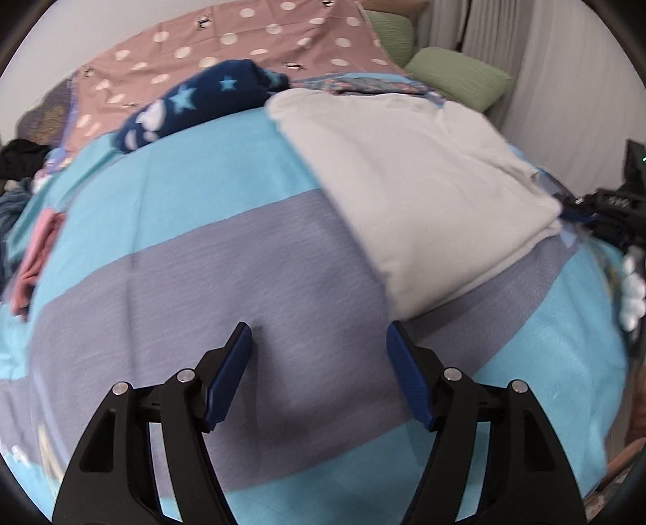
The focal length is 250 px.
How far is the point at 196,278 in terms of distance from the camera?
0.428ft

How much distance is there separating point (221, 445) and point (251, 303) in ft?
0.246

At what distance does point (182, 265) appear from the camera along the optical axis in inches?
5.32

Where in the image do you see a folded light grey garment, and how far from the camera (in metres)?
(420, 178), 0.174 metres

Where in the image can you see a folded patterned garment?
(363, 85)

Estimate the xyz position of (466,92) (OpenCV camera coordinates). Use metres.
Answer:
(0.607, -0.703, 0.713)

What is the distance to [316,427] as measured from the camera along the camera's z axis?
0.304 feet

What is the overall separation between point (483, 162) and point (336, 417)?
25.6 cm

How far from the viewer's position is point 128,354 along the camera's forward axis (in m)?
0.100

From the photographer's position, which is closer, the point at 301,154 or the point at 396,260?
the point at 396,260

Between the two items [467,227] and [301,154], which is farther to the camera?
[301,154]

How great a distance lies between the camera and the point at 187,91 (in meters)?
0.292

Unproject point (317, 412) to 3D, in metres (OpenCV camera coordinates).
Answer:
(-0.001, 0.067, 0.097)

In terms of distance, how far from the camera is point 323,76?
66.8 cm

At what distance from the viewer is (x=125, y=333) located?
0.106 meters

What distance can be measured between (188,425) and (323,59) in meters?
1.095

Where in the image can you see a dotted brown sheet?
(242,45)

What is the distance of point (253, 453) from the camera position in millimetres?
83

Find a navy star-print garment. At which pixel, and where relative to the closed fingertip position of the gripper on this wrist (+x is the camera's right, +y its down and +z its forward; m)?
(202,101), offset (-0.187, -0.289, 0.170)

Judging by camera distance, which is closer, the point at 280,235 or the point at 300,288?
the point at 300,288

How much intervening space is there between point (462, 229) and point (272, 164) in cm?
15.9
